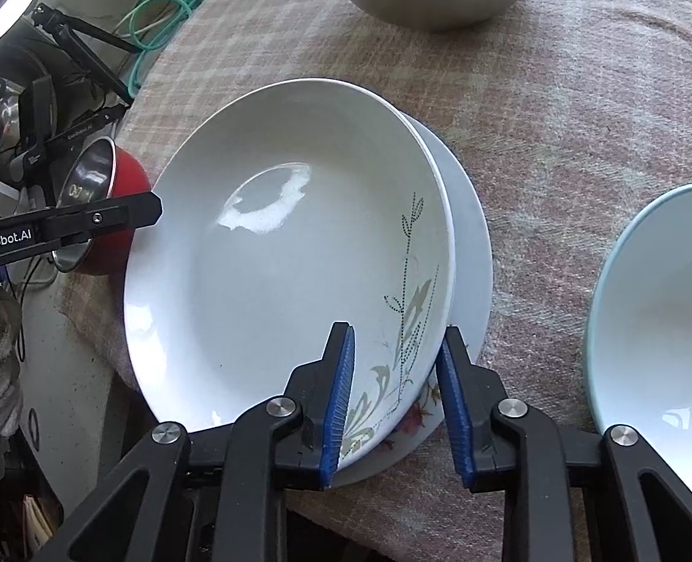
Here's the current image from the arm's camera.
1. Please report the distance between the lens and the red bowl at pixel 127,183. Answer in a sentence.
The camera is 9.3 inches from the red bowl at pixel 127,183.
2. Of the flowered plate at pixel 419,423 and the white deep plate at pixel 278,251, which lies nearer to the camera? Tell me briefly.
The flowered plate, by the look of it.
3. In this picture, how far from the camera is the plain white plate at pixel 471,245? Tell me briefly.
Roughly 5.5 inches from the viewpoint.
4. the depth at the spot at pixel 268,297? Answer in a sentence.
The camera is 7.1 inches from the spot at pixel 268,297.
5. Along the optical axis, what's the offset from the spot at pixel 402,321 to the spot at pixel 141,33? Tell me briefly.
Looks like 10.4 inches.
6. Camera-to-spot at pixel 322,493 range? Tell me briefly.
Roughly 7.1 inches from the viewpoint.
